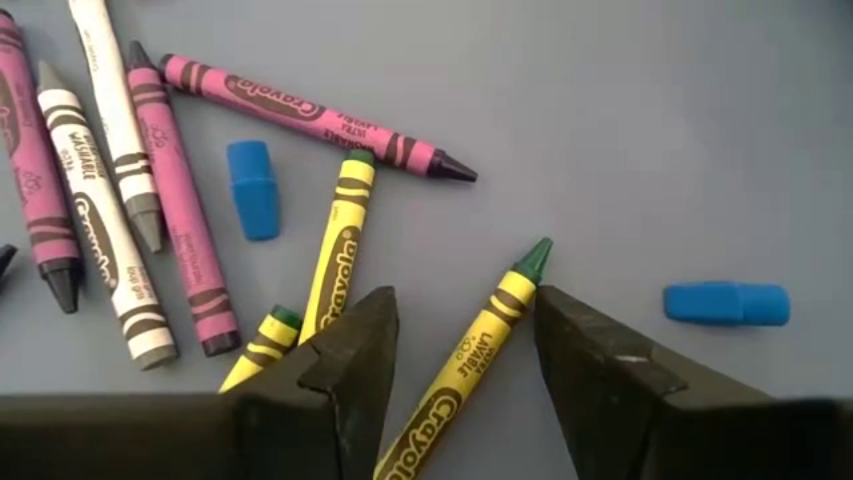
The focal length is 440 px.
Question: If the image centre were the origin and the x-axis pointed left, would the purple crayon near (217,332)'s x value be negative or positive?
[A] negative
[B] positive
Answer: B

Question: Is the yellow crayon near (445,387)'s pixel column index in the image higher than the purple crayon near (217,332)'s?
[A] no
[B] yes
Answer: B

